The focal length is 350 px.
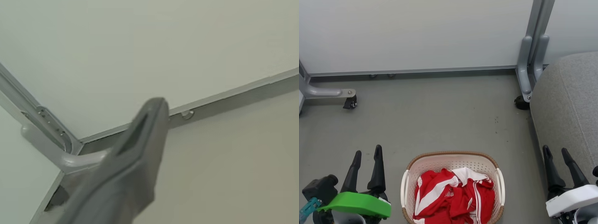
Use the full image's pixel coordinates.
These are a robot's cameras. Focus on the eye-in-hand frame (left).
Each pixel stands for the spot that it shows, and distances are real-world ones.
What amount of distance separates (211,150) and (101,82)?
0.359 metres

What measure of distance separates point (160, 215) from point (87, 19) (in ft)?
1.644

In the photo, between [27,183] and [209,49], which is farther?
[27,183]

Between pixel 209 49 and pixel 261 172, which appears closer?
pixel 261 172

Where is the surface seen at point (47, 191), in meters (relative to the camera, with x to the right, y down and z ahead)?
(-0.267, 0.211, 1.032)

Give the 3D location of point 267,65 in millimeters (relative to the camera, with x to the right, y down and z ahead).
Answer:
(291, -114, 826)

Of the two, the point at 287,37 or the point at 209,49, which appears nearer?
the point at 287,37

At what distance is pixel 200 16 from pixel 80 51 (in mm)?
339

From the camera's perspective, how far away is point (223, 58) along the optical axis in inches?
33.35

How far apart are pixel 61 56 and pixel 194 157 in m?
0.445

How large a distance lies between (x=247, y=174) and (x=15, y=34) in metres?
0.686

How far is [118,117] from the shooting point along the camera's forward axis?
107.8 cm

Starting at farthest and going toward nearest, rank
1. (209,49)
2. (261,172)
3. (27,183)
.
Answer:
(27,183)
(209,49)
(261,172)

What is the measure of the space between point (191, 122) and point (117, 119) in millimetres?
220

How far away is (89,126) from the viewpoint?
1.135 meters

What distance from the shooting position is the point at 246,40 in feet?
2.614

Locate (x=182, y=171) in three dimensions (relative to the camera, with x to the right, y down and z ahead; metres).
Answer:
(0.085, 0.152, 0.906)

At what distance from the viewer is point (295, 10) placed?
71.5 centimetres

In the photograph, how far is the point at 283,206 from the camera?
2.120 ft

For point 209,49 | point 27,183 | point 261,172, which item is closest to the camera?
point 261,172

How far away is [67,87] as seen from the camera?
105.0cm

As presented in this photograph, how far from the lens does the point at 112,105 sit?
1052mm

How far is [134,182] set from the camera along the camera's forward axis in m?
0.087
